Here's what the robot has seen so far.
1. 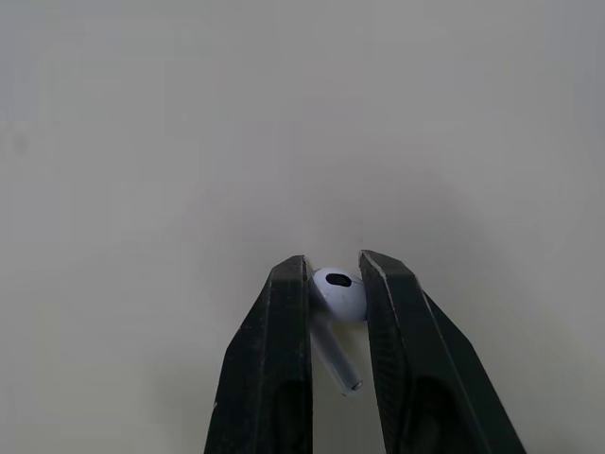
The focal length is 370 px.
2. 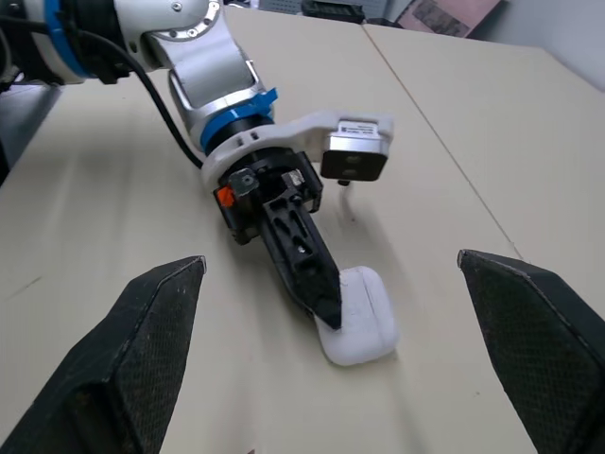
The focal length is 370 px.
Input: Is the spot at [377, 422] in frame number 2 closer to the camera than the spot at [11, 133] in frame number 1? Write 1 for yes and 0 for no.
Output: 0
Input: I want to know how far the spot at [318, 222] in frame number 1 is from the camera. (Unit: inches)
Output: 4.3 in
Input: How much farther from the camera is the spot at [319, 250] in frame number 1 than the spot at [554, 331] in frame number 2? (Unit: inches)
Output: 1.6 in
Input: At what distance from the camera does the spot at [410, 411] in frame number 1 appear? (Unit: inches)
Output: 2.5 in
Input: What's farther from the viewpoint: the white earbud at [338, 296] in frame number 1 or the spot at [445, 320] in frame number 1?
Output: the white earbud at [338, 296] in frame number 1
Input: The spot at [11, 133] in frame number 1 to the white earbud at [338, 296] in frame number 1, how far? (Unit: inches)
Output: 4.7 in
